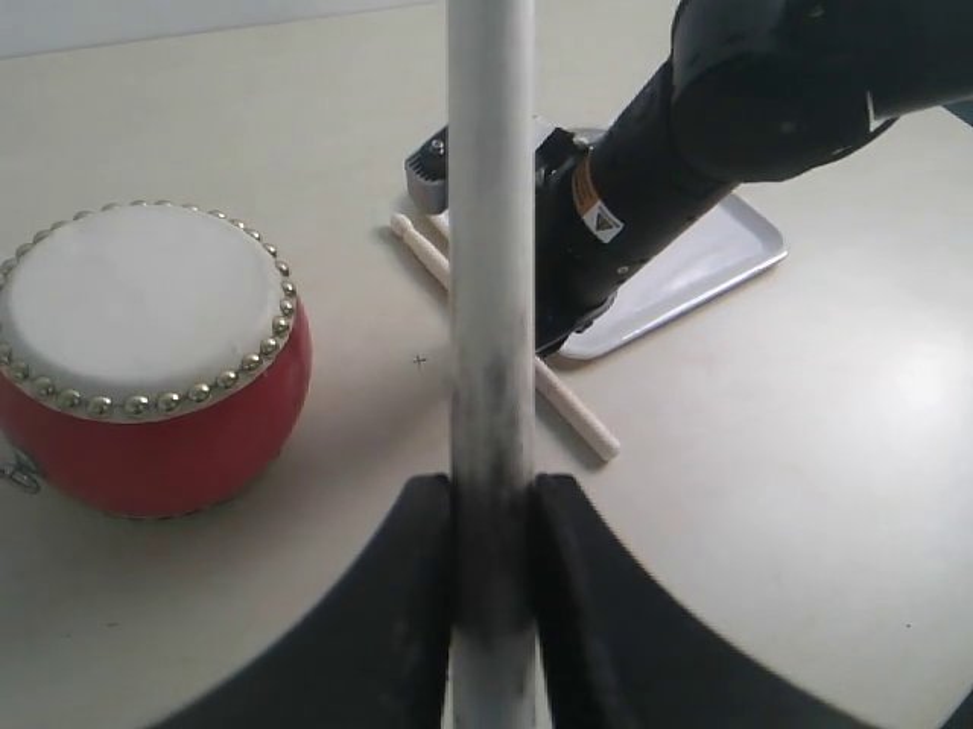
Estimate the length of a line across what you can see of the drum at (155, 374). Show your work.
Real size ≈ 14.4 cm
Edge pixels: (155, 204), (155, 517)
Apparent size = 517 − 204 = 313 px
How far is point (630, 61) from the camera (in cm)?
76.4
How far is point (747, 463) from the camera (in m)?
0.459
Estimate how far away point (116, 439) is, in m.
0.296
